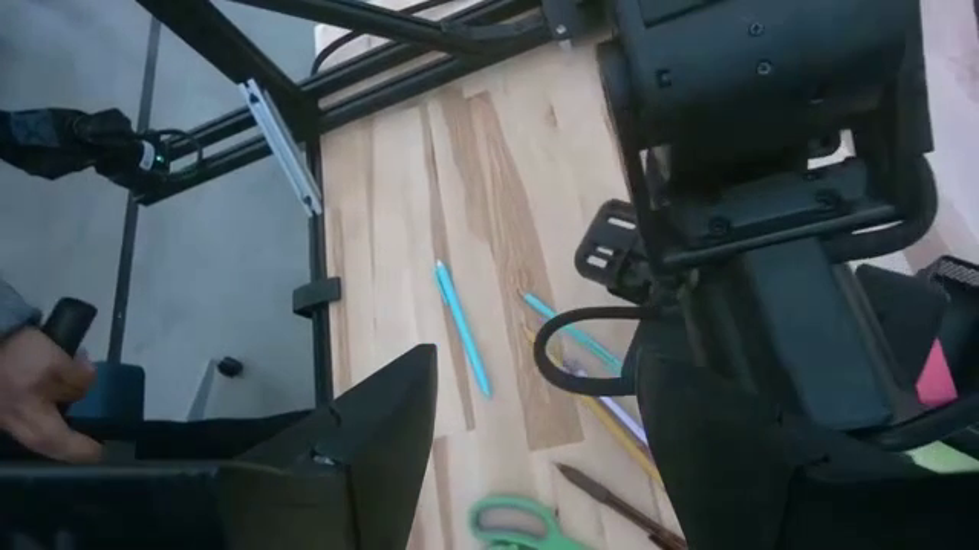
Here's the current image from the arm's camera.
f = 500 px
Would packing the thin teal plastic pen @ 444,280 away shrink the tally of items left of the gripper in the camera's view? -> yes
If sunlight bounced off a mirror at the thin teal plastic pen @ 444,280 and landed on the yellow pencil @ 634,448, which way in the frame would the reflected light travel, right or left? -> right
